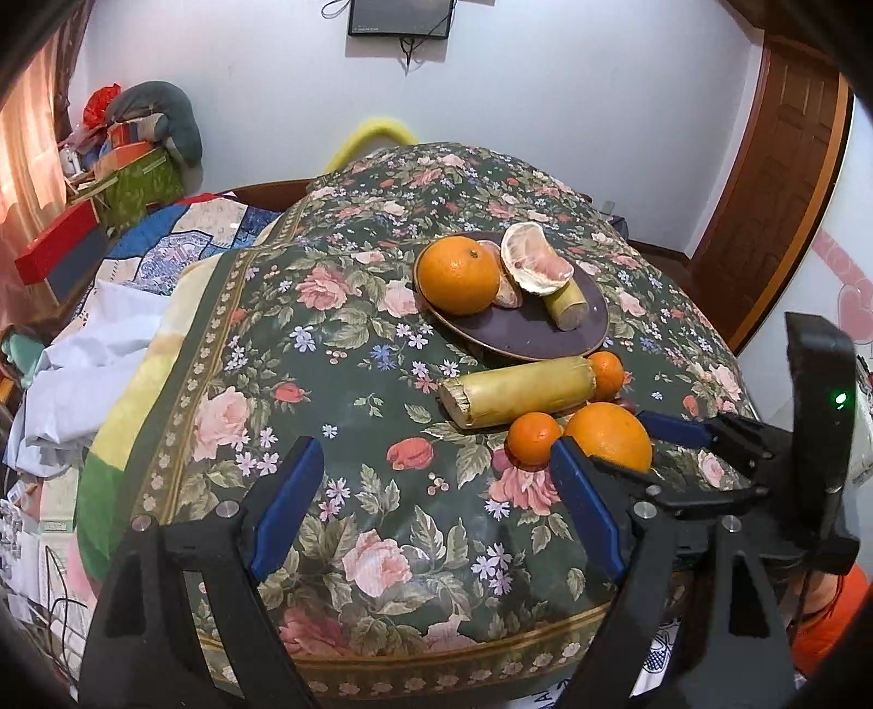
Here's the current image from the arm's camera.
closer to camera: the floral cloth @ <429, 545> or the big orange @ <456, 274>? It's the floral cloth.
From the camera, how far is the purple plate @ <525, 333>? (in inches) It's 11.2 inches away.
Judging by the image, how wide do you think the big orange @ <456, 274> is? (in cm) Something like 6.6 centimeters.
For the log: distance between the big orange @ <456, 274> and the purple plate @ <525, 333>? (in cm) Roughly 8.5 centimeters.
